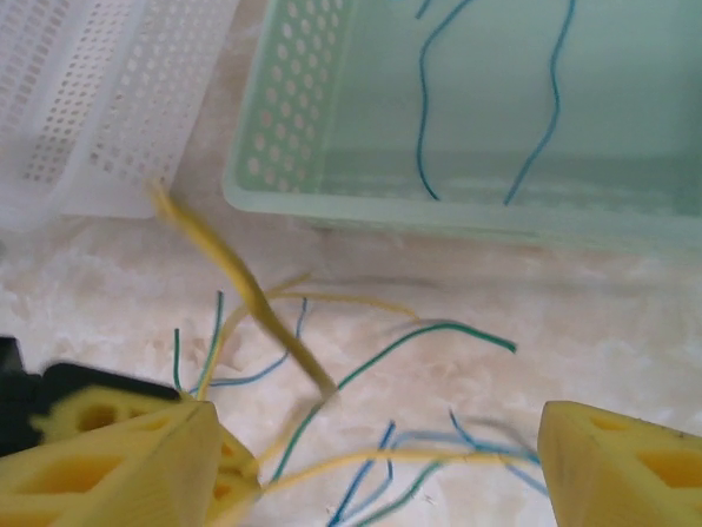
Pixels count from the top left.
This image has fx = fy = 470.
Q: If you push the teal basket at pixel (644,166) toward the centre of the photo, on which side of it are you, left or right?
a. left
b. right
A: b
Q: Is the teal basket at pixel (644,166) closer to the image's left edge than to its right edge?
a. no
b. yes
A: a
